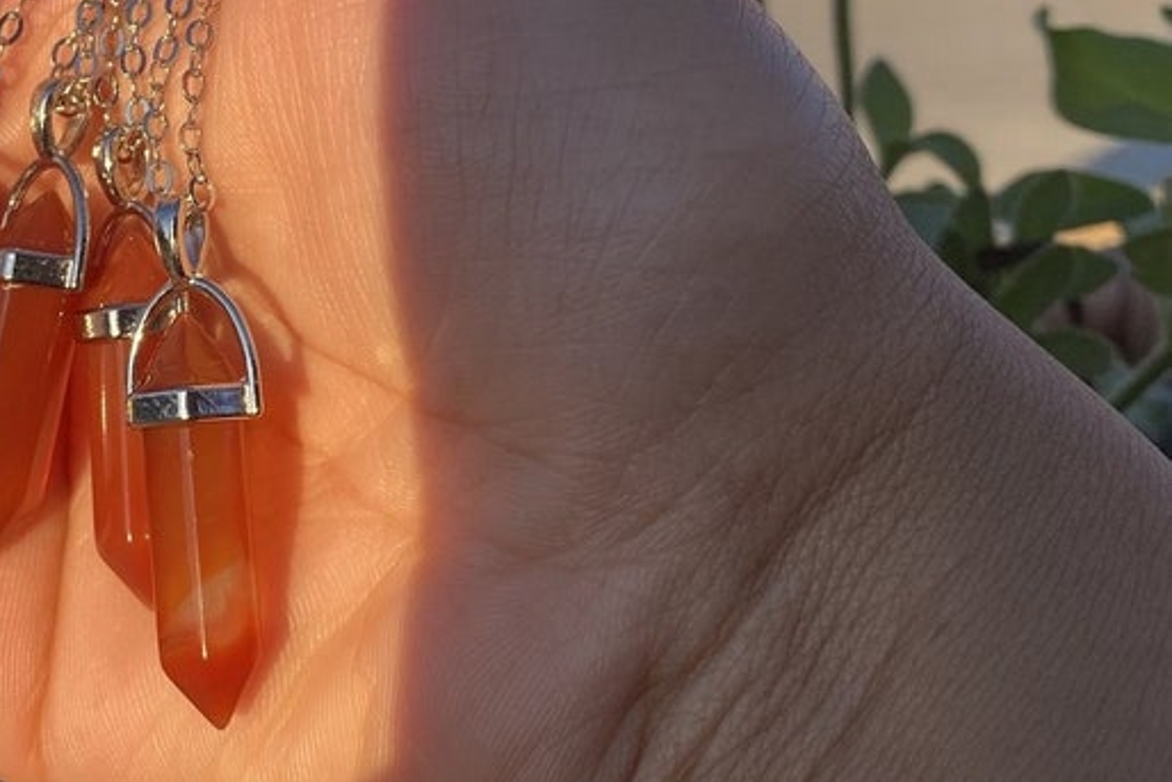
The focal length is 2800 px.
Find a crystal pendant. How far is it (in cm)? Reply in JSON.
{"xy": [197, 486], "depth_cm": 23.0}
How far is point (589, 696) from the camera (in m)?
0.231
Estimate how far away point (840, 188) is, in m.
0.228
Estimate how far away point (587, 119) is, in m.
0.229
